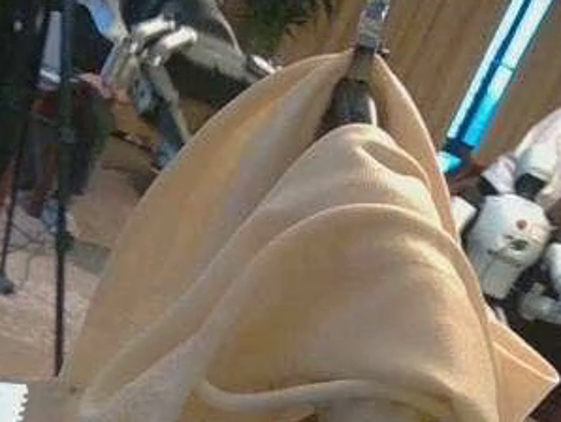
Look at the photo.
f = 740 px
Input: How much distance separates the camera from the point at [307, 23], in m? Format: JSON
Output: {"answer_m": 4.98}
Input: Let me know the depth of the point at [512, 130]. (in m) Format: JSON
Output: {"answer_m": 5.18}
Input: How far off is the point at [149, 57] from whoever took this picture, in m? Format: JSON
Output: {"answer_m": 0.41}
